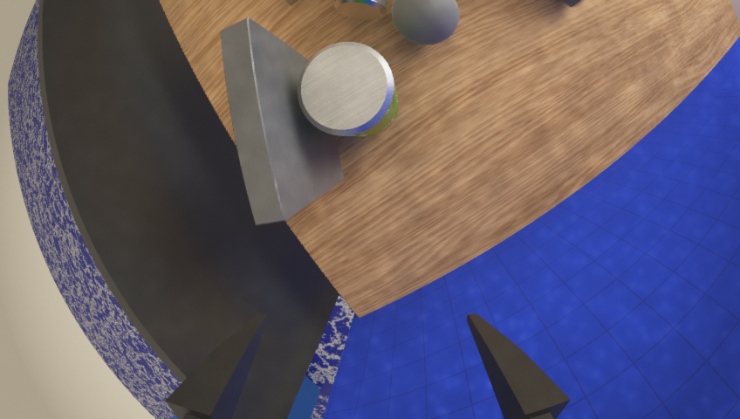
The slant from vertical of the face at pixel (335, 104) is 90°.
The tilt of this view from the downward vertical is 16°.
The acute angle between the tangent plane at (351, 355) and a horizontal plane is 90°.
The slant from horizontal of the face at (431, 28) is 52°.
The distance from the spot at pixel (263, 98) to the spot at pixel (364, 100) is 63 millimeters.
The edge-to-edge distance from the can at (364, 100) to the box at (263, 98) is 8 millimeters.
